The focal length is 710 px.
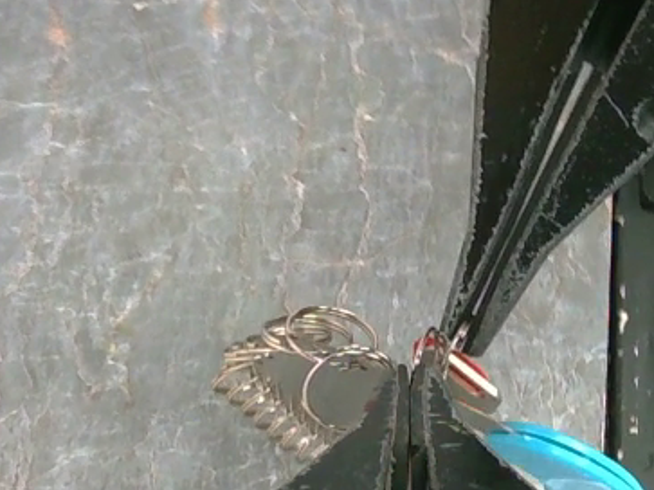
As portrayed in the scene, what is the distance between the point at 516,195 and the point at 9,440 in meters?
0.303

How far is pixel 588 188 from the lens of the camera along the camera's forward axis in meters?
0.131

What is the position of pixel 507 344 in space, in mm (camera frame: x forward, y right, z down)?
(352, 92, 51)

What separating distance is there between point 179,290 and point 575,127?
0.293 meters

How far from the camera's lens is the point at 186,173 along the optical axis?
16.88 inches

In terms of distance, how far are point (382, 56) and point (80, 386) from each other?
271mm

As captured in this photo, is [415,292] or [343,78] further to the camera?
[343,78]

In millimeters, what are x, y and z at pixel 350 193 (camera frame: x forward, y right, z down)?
(412, 14, -29)

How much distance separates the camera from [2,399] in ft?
1.193

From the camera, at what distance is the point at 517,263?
14.9 centimetres

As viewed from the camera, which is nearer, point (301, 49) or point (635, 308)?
point (635, 308)

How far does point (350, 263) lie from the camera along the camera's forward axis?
387 mm

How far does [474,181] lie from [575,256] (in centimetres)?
25.6

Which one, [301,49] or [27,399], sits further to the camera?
[301,49]

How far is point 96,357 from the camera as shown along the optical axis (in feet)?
1.216

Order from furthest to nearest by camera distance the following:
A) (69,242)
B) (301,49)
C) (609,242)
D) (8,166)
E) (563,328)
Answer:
1. (301,49)
2. (8,166)
3. (69,242)
4. (609,242)
5. (563,328)

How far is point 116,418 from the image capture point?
1.155ft

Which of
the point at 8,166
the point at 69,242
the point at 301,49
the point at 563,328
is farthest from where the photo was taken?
the point at 301,49

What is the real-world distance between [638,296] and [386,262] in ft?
0.448

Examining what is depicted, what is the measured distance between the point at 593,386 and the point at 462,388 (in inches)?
8.15

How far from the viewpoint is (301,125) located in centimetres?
44.2

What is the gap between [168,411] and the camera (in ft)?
1.153

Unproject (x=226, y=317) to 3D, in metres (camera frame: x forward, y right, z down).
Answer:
(0.376, -0.052, 0.038)
